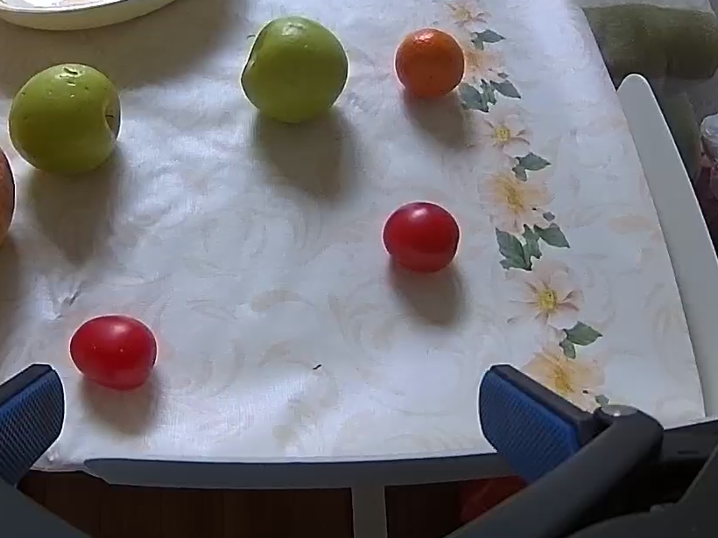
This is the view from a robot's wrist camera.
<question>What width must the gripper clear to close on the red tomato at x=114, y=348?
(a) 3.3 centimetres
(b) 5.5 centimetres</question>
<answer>a</answer>
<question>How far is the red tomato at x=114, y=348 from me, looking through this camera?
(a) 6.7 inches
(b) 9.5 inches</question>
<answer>b</answer>
